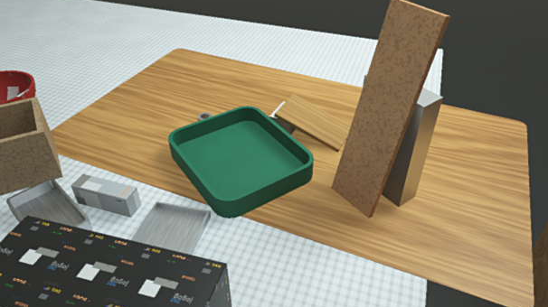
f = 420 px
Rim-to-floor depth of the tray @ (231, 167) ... 2.3cm
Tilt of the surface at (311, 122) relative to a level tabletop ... 17°
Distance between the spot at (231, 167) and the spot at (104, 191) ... 15.0cm
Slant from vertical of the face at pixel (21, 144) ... 0°
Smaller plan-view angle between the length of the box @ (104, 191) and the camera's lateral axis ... 19°
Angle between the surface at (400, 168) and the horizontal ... 90°
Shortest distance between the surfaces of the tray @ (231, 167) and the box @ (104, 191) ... 6.3cm
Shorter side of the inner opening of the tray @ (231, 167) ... 12.7cm
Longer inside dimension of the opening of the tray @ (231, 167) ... 15.1cm
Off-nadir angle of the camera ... 51°
